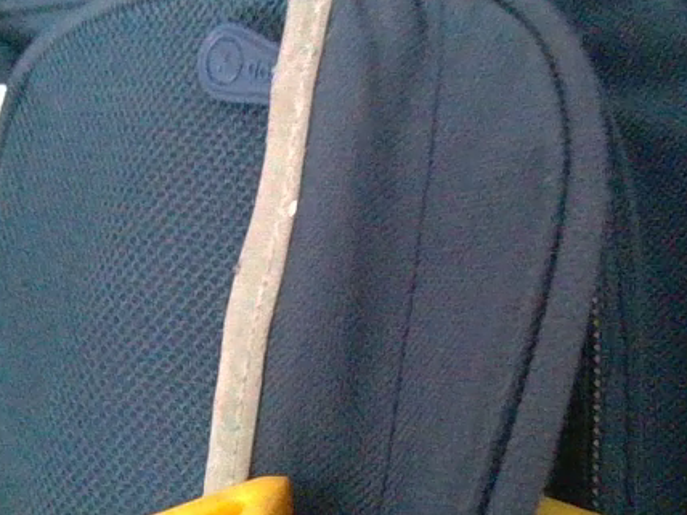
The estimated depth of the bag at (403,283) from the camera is 89 millimeters.
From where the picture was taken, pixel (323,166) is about 95 millimeters away.
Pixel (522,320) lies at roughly 72 millimeters from the camera.
